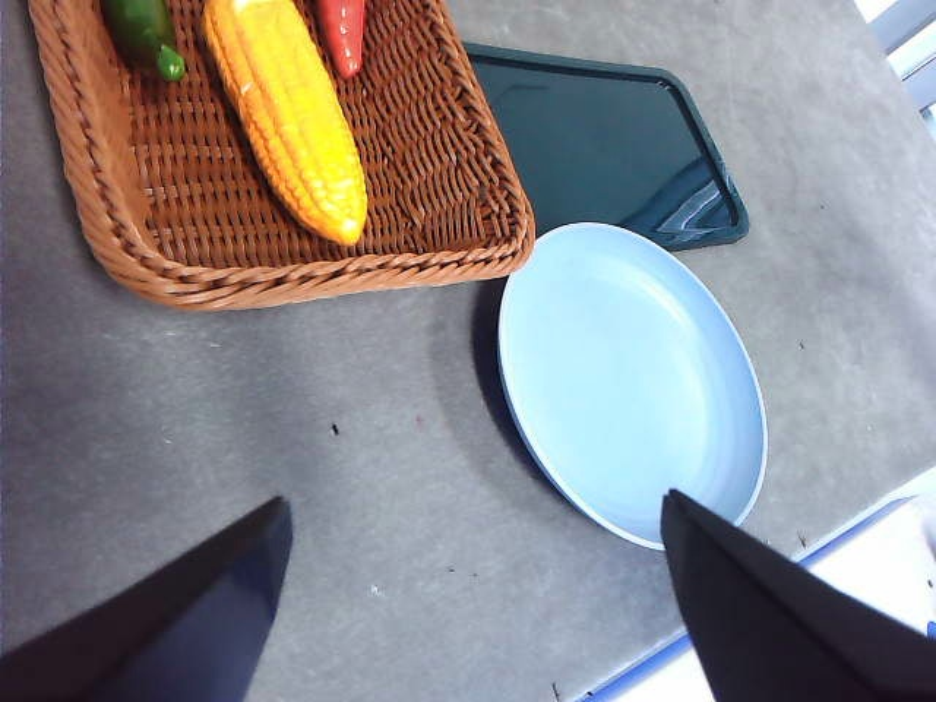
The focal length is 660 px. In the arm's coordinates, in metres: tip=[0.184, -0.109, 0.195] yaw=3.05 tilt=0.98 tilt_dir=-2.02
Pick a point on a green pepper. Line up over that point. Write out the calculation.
Green pepper: pixel (144, 29)
Going straight down, the gripper lands at: (269, 637)
Error right in the image: about -0.103 m
Error up in the image: about 0.238 m
Image right, in the arm's axes = (cos(yaw), sin(yaw)) = (cos(3.05), sin(3.05)) = (-0.996, 0.091)
Image up, in the arm's axes = (-sin(yaw), cos(yaw)) = (-0.091, -0.996)
Move = error right * image right + error up * image up = -0.103 * (-0.996, 0.091) + 0.238 * (-0.091, -0.996) = (0.081, -0.246) m
Target = tip + move = (0.184, -0.109) + (0.081, -0.246) = (0.265, -0.355) m
Length of the move = sqrt(0.081^2 + (-0.246)^2) = 0.259 m
Lined up already (within 0.02 m)? 0.259 >= 0.02, so no
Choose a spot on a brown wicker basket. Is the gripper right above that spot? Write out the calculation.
Brown wicker basket: pixel (119, 220)
Going straight down, the gripper lands at: (269, 637)
Error right in the image: about -0.085 m
Error up in the image: about 0.119 m
Image right, in the arm's axes = (cos(yaw), sin(yaw)) = (cos(3.05), sin(3.05)) = (-0.996, 0.091)
Image up, in the arm's axes = (-sin(yaw), cos(yaw)) = (-0.091, -0.996)
Move = error right * image right + error up * image up = -0.085 * (-0.996, 0.091) + 0.119 * (-0.091, -0.996) = (0.074, -0.126) m
Target = tip + move = (0.184, -0.109) + (0.074, -0.126) = (0.258, -0.235) m
Length of the move = sqrt(0.074^2 + (-0.126)^2) = 0.146 m
Lined up (within 0.02 m)? 0.146 >= 0.02, so no
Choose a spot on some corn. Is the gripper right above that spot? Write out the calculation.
Corn: pixel (288, 110)
Going straight down, the gripper lands at: (269, 637)
Error right in the image: about -0.038 m, after correcting for the viewing angle (in raw pixels, the point is right of the landing spot)
Error up in the image: about 0.204 m
Image right, in the arm's axes = (cos(yaw), sin(yaw)) = (cos(3.05), sin(3.05)) = (-0.996, 0.091)
Image up, in the arm's axes = (-sin(yaw), cos(yaw)) = (-0.091, -0.996)
Move = error right * image right + error up * image up = -0.038 * (-0.996, 0.091) + 0.204 * (-0.091, -0.996) = (0.019, -0.207) m
Target = tip + move = (0.184, -0.109) + (0.019, -0.207) = (0.203, -0.316) m
Length of the move = sqrt(0.019^2 + (-0.207)^2) = 0.208 m
Lined up (within 0.02 m)? 0.208 >= 0.02, so no
